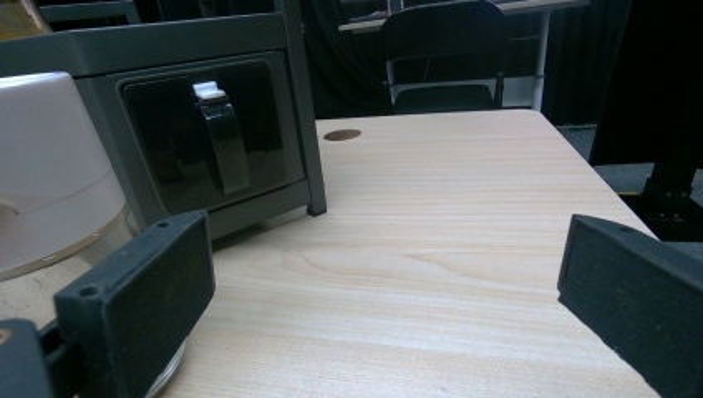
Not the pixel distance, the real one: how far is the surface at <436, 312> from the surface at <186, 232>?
19.5cm
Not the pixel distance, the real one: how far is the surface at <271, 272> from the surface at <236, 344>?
7.4cm
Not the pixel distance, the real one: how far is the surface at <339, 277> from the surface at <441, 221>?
11.9cm
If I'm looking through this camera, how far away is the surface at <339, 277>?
28.5cm
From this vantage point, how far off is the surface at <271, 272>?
29.8cm
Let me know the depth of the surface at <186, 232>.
8.2cm
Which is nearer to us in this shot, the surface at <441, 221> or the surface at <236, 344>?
the surface at <236, 344>
